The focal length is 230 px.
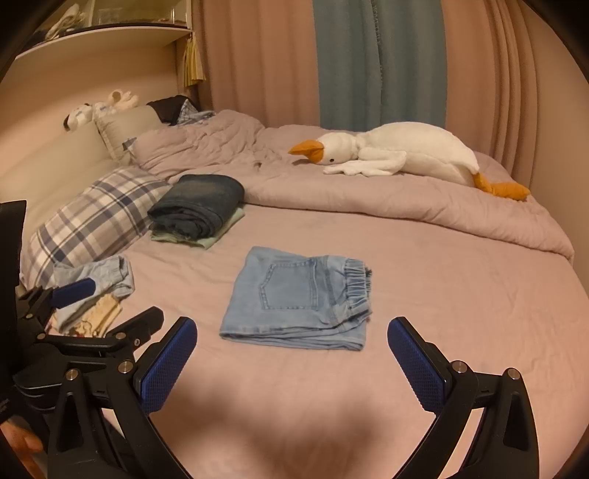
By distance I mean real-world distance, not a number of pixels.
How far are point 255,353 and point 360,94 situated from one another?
1.30m

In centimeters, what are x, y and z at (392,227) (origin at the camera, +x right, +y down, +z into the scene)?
(24.0, -6.1, 52.4)

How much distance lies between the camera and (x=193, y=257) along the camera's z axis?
492mm

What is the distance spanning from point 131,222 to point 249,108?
1085 mm

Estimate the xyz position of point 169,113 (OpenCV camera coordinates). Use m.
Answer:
(-0.686, -0.761, 0.939)

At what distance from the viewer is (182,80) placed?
1135mm

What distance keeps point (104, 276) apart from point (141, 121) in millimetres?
898

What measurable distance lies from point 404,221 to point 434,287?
0.22 m

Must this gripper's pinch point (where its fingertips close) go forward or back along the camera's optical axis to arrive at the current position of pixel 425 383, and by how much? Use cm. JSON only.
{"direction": "back", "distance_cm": 5.9}

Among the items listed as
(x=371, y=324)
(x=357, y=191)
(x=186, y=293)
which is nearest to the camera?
(x=371, y=324)

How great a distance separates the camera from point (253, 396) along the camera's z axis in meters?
0.25

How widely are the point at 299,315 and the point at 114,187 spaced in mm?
687

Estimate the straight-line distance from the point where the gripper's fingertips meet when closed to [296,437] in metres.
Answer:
0.19

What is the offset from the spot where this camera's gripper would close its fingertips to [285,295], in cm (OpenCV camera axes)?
(-1.6, 3.2, 23.5)

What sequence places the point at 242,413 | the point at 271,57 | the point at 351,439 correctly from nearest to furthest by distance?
the point at 351,439 → the point at 242,413 → the point at 271,57

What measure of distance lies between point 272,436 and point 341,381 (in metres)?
0.11

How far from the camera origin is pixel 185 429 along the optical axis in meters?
0.20

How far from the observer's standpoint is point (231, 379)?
268mm

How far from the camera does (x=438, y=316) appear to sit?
0.32 metres

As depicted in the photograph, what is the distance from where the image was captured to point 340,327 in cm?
30.3

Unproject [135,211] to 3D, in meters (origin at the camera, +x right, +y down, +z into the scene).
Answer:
(-0.480, -0.123, 0.555)

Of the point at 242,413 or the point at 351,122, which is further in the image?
the point at 351,122

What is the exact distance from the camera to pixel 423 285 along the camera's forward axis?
1.234 ft

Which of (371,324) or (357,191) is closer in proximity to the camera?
(371,324)

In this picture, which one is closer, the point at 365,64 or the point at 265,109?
the point at 365,64

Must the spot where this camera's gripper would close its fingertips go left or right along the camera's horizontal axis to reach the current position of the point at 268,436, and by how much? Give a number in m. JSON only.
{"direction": "left", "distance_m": 0.032}

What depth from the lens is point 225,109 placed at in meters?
1.14
